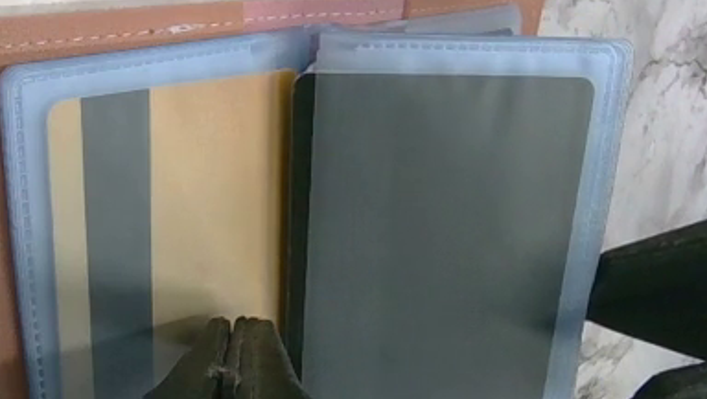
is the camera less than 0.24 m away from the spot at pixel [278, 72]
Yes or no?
Yes.

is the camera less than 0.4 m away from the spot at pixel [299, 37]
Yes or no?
Yes.

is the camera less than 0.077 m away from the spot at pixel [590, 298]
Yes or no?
No.

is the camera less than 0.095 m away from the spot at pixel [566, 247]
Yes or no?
No.

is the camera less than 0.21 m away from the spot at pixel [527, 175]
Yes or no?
Yes.

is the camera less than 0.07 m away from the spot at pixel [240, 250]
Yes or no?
No.

